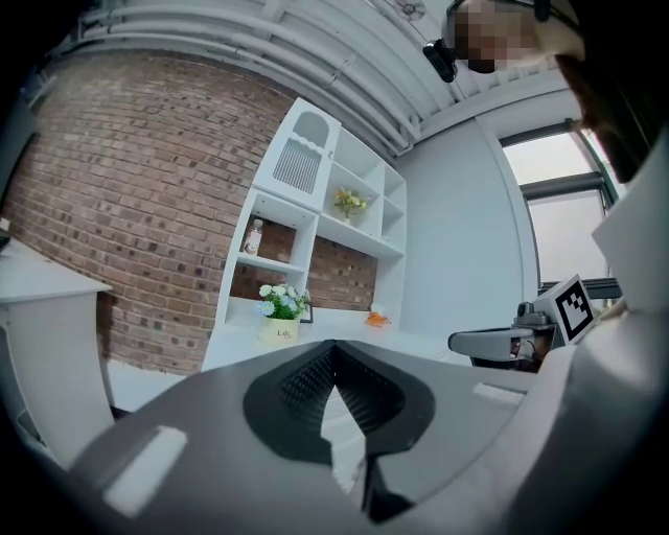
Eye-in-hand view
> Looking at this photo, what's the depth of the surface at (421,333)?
107.8cm
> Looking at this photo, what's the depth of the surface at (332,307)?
105.9cm
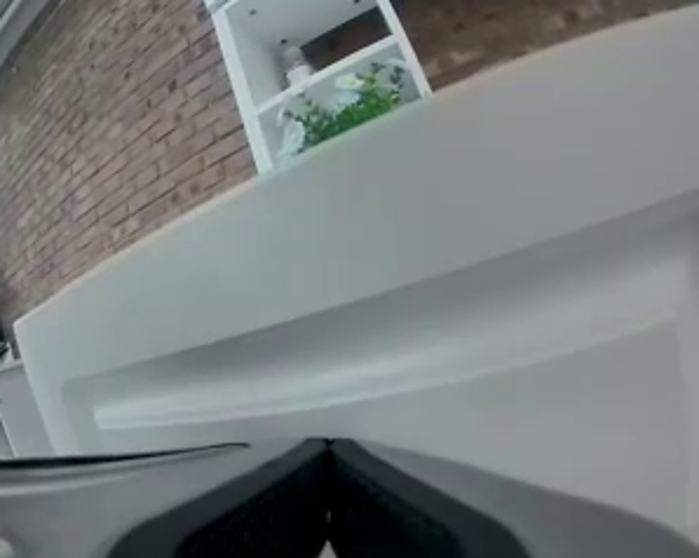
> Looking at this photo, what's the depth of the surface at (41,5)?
116.3cm
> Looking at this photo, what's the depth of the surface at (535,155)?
8.0cm
